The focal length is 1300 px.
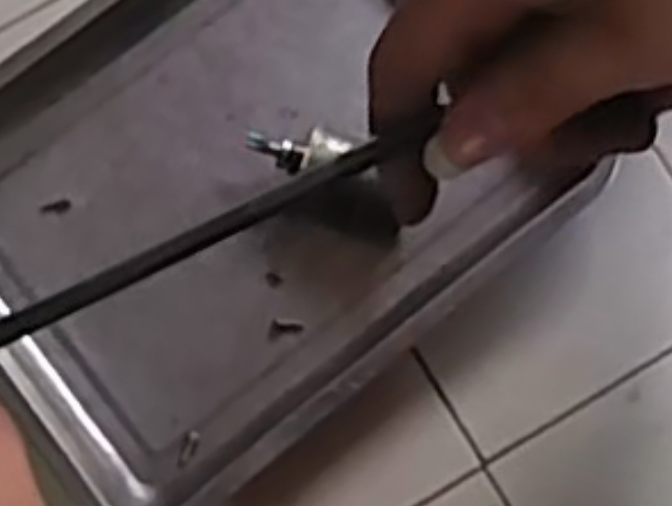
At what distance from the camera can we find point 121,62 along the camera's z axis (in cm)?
83.6

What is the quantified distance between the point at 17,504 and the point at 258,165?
0.535 meters

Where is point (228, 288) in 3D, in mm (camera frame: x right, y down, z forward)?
(-66, 22, 802)

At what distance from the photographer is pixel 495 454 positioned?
2.634 ft

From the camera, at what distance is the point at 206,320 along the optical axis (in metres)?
0.804

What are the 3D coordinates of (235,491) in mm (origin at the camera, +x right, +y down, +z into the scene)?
(-59, 140, 773)

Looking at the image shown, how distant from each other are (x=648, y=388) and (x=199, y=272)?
28.6cm

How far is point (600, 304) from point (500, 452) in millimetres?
112

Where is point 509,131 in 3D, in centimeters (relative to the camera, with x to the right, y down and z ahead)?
(4.2, -3.0, 31.7)

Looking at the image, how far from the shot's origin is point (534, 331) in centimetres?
81.7

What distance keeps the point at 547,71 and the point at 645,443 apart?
54.8 centimetres

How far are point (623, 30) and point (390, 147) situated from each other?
0.067 m

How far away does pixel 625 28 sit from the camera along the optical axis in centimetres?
28.7

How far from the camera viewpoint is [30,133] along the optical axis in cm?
82.9

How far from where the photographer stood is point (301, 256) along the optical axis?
810 millimetres

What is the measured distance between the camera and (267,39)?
836 millimetres

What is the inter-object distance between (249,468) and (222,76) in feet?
0.817

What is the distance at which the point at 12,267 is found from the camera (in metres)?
0.803
